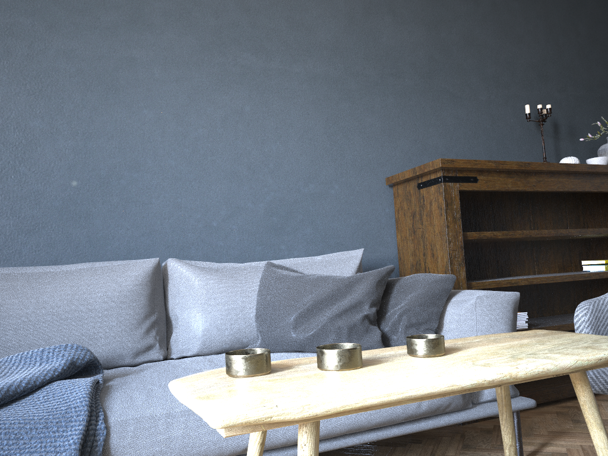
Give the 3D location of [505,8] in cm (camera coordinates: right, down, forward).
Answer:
(123, -139, 321)

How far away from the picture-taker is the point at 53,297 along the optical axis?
1750mm

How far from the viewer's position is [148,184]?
7.46 ft

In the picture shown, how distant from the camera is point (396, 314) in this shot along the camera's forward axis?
1.86 metres

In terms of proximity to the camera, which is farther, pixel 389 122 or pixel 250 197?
pixel 389 122

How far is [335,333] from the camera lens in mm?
1772

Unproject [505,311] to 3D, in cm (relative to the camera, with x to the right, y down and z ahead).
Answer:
(70, 26, 183)

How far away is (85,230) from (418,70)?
1916mm

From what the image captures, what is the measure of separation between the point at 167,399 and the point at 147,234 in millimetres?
1016

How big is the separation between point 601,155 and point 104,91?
9.05 ft

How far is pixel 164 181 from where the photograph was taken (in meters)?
2.30

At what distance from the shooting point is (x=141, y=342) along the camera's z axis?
1.86 m

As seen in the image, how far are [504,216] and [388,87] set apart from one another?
99 centimetres

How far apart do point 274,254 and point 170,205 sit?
0.53 meters

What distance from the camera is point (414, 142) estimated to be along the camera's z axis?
112 inches

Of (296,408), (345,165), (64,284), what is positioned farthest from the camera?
(345,165)

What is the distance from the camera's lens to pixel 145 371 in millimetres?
1677

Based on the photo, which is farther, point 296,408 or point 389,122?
point 389,122

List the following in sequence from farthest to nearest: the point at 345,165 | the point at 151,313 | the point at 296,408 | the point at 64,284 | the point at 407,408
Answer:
the point at 345,165, the point at 151,313, the point at 64,284, the point at 407,408, the point at 296,408

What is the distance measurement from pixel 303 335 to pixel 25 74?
5.02 ft

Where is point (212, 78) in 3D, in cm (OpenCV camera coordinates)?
(-42, -73, 243)

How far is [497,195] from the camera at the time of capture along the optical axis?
2.99 m

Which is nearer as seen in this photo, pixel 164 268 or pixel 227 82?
pixel 164 268
